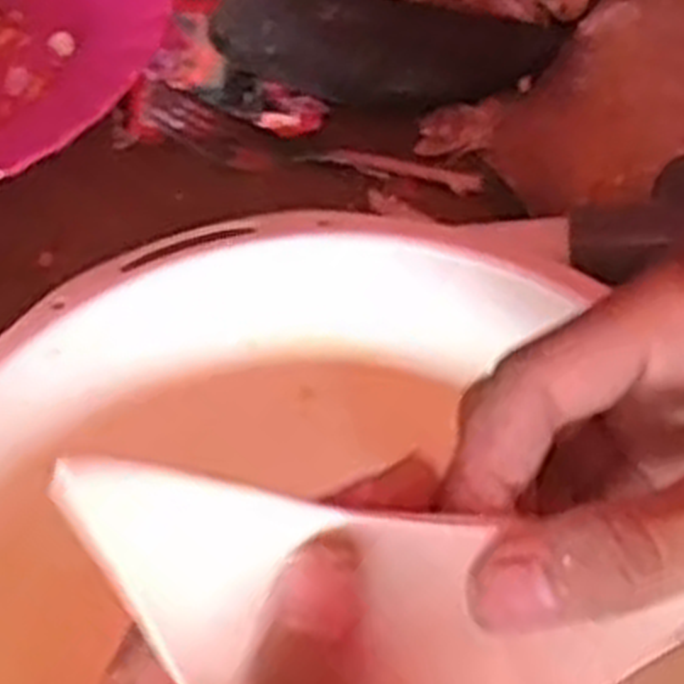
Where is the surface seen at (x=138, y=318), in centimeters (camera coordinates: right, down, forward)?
(-5.9, -0.7, 37.1)

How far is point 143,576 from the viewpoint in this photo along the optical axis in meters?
0.210

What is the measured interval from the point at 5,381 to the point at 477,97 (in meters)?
0.245

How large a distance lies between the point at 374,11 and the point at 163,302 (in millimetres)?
193

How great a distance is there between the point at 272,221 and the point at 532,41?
0.191 metres

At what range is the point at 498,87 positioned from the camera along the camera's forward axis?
519mm

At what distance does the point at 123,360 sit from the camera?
374 millimetres

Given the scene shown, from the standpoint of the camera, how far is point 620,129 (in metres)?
0.496

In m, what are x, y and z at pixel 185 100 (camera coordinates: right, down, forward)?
(-0.065, -0.101, 0.525)

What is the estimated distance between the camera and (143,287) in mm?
370

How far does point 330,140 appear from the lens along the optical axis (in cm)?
51.9

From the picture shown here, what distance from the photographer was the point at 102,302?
1.206 feet

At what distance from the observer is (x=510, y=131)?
0.503m

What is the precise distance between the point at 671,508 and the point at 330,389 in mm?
207

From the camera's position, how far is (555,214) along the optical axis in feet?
1.504

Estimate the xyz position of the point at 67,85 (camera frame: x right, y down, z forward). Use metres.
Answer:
(-0.114, -0.106, 0.524)
